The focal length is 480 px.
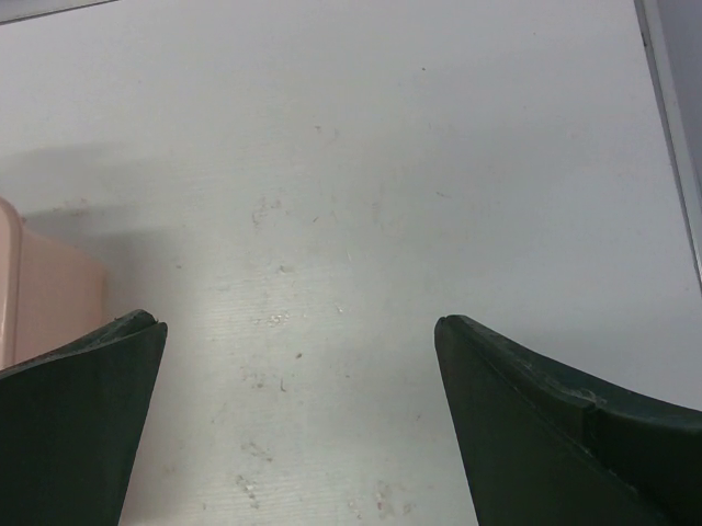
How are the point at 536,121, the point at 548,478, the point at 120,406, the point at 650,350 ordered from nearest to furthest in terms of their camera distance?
the point at 548,478 → the point at 120,406 → the point at 650,350 → the point at 536,121

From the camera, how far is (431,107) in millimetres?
415

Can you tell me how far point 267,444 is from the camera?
0.38 meters

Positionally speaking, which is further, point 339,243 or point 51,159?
point 51,159

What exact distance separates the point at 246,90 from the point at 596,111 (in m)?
0.30

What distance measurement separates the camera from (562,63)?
41.3 centimetres

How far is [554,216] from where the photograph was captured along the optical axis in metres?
0.40

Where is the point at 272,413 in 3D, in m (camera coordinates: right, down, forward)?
(-0.065, 0.124, 0.386)

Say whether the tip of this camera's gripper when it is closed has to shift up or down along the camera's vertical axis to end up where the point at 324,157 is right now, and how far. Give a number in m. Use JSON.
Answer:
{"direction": "up", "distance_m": 0.110}

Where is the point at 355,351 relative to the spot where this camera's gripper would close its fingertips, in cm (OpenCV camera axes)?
(2.0, 5.4, 24.1)

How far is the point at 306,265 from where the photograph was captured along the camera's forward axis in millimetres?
402

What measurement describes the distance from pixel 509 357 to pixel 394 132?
0.34 meters

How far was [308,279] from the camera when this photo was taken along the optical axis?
400 millimetres

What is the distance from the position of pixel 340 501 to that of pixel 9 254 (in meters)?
0.29

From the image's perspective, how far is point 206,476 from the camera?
1.251ft

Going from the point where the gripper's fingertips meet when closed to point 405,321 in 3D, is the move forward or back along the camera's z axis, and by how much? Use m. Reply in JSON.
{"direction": "forward", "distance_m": 0.243}

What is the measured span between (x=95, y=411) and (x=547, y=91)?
41.9cm

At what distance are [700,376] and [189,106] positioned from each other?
47.1 centimetres

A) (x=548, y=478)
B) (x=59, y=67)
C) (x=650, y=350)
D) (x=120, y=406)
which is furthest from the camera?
(x=59, y=67)

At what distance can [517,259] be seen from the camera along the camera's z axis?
1.292 feet

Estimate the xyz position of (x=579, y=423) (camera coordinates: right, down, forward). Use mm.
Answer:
(36, 25, 77)

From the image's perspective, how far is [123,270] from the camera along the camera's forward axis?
41.0 cm

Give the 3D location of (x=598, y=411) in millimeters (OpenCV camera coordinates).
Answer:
(37, 23, 76)

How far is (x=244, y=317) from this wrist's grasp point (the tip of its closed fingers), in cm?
26.2

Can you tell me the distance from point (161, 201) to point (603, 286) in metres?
0.38

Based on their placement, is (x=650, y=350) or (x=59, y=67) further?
(x=59, y=67)
